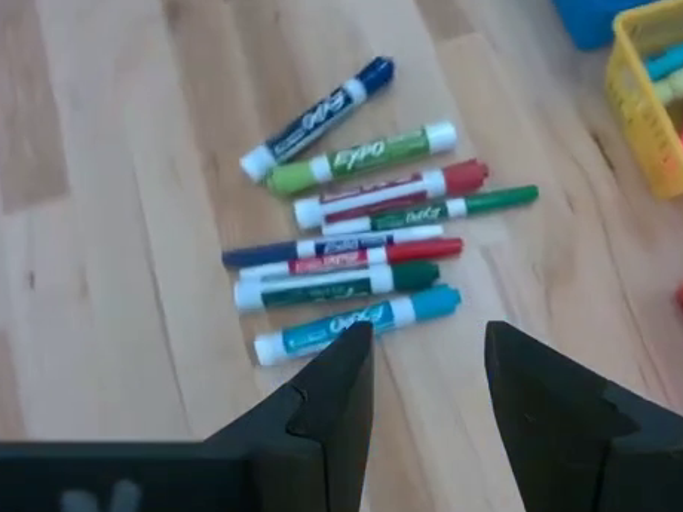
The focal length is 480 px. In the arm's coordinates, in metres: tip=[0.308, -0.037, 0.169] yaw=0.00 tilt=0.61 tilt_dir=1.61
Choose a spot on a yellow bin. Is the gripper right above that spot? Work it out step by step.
Yellow bin: at (654, 27)
Going straight down, the gripper lands at: (410, 362)
Error right in the picture: about 0.148 m
Error up in the picture: about 0.195 m
Picture right, in the arm's axes = (cos(yaw), sin(yaw)) = (cos(0.00), sin(0.00)) = (1.000, 0.000)
Picture up, in the arm's axes = (-sin(yaw), cos(yaw)) = (0.000, 1.000)
Move = error right * picture right + error up * picture up = 0.148 * (1.000, 0.000) + 0.195 * (0.000, 1.000) = (0.148, 0.195) m
Target = tip + move = (0.308, -0.037) + (0.148, 0.195) = (0.456, 0.158) m
Length of the move = sqrt(0.148^2 + 0.195^2) = 0.245 m
Lined up (within 0.02 m)? 0.245 >= 0.02, so no
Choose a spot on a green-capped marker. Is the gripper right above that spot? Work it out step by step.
Green-capped marker: at (472, 205)
Going straight down, the gripper lands at: (410, 362)
Error right in the picture: about 0.040 m
Error up in the picture: about 0.095 m
Picture right, in the arm's axes = (cos(yaw), sin(yaw)) = (cos(0.00), sin(0.00)) = (1.000, 0.000)
Picture up, in the arm's axes = (-sin(yaw), cos(yaw)) = (0.000, 1.000)
Move = error right * picture right + error up * picture up = 0.040 * (1.000, 0.000) + 0.095 * (0.000, 1.000) = (0.040, 0.095) m
Target = tip + move = (0.308, -0.037) + (0.040, 0.095) = (0.348, 0.058) m
Length of the move = sqrt(0.040^2 + 0.095^2) = 0.103 m
Lined up (within 0.02 m)? 0.103 >= 0.02, so no
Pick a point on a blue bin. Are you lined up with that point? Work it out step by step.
Blue bin: at (591, 15)
Going straight down, the gripper lands at: (410, 362)
Error right in the picture: about 0.114 m
Error up in the picture: about 0.208 m
Picture right, in the arm's axes = (cos(yaw), sin(yaw)) = (cos(0.00), sin(0.00)) = (1.000, 0.000)
Picture up, in the arm's axes = (-sin(yaw), cos(yaw)) = (0.000, 1.000)
Move = error right * picture right + error up * picture up = 0.114 * (1.000, 0.000) + 0.208 * (0.000, 1.000) = (0.114, 0.208) m
Target = tip + move = (0.308, -0.037) + (0.114, 0.208) = (0.422, 0.171) m
Length of the move = sqrt(0.114^2 + 0.208^2) = 0.237 m
Lined up (within 0.02 m)? 0.237 >= 0.02, so no
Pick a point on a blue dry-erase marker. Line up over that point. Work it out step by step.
Blue dry-erase marker: at (349, 95)
Going straight down, the gripper lands at: (410, 362)
Error right in the picture: about -0.038 m
Error up in the picture: about 0.168 m
Picture right, in the arm's axes = (cos(yaw), sin(yaw)) = (cos(0.00), sin(0.00)) = (1.000, 0.000)
Picture up, in the arm's axes = (-sin(yaw), cos(yaw)) = (0.000, 1.000)
Move = error right * picture right + error up * picture up = -0.038 * (1.000, 0.000) + 0.168 * (0.000, 1.000) = (-0.038, 0.168) m
Target = tip + move = (0.308, -0.037) + (-0.038, 0.168) = (0.270, 0.131) m
Length of the move = sqrt((-0.038)^2 + 0.168^2) = 0.172 m
Lined up to begin with (within 0.02 m)? 0.172 >= 0.02, so no
